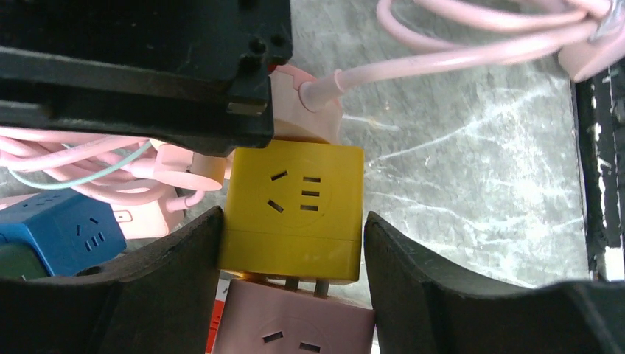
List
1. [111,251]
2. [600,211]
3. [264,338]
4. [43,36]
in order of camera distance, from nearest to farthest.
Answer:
1. [43,36]
2. [264,338]
3. [600,211]
4. [111,251]

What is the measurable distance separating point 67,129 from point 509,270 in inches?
10.44

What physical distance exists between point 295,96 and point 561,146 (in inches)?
7.02

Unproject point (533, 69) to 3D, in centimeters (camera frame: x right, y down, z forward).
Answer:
(13.6, -6.7, 19.2)

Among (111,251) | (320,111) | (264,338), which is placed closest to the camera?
(264,338)

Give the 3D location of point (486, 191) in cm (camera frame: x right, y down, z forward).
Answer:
(12.1, 0.9, 21.8)

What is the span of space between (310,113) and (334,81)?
0.055ft

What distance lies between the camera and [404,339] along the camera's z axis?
0.284 ft

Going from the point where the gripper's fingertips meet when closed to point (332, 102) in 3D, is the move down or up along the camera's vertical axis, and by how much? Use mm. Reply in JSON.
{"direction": "up", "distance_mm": 53}

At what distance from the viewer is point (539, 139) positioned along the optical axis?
0.662 ft

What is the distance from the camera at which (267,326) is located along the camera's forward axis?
0.371ft

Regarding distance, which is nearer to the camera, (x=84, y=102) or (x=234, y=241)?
(x=84, y=102)

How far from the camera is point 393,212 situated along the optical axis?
23.6 cm

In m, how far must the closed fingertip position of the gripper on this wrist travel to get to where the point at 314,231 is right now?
0.03

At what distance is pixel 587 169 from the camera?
0.20 m

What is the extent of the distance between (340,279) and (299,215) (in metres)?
0.03

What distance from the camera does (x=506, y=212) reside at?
218 millimetres

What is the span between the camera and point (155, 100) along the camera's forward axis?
7.9 centimetres

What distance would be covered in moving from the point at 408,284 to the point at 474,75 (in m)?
0.17

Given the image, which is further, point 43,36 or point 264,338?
point 264,338

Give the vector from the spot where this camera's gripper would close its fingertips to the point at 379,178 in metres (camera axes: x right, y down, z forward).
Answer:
(0.055, -0.018, 0.082)

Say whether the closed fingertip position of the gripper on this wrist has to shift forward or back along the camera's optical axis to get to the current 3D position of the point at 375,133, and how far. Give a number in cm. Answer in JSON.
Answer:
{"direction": "forward", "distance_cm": 7.4}

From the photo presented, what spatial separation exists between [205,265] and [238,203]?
26 mm

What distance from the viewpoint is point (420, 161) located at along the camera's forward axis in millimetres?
222

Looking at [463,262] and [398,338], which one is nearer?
[398,338]

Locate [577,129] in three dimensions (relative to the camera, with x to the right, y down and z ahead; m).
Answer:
(0.165, -0.031, 0.196)

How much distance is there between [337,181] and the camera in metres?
0.13
